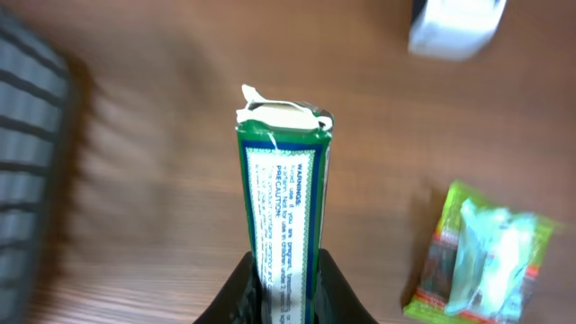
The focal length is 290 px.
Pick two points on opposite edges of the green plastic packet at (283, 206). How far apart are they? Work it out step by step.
True size ≈ 1.9 cm
Endpoints: (246, 203), (323, 210)
Size in pixels = √((323 - 246)² + (210 - 203)²) = 77 px
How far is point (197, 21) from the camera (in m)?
0.373
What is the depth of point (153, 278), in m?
0.335
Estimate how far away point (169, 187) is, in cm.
34.7
